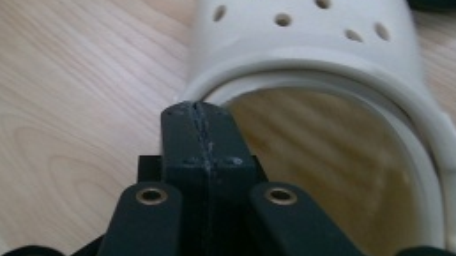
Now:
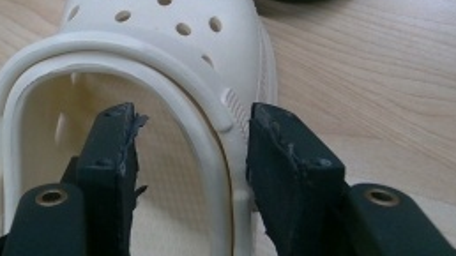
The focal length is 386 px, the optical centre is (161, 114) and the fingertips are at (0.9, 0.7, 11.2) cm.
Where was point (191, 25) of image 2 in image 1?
[360, 32]
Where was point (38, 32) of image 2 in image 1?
[140, 18]
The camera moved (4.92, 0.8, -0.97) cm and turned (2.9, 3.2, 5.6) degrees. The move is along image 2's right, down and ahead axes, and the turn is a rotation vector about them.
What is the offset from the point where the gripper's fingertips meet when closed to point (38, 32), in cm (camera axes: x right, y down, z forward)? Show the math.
In image 1: (140, 18)
Lens distortion: small
Without the rotation = (140, 18) rotated by (-2.9, -3.2, -5.6) degrees = (110, 42)
Shift in x = 110 - 38 = 72 px
Pixels from centre = 110 - 161 = -51 px
Depth = (focal length · move right - pixels from centre · move ahead) / shift = (386 · 4.92 - (-51) · (-0.97)) / 72 = (1899.12 - 49.47) / 72 = 1849.65 / 72 = 25.7 cm
Right of the camera = (x - centre x) · depth / focal length = (38 - 161) · 25.7 / 386 = -8.2 cm
Down from the camera = (y - centre y) · depth / focal length = (32 - 114) · 25.7 / 386 = -5.5 cm
From the fingertips = (right, down, depth) - fingertips = (-8.2, -5.5, 25.7) - (0.9, 0.7, 11.2) = (-9.1, -6.2, 14.5) cm
Between the fingers? no
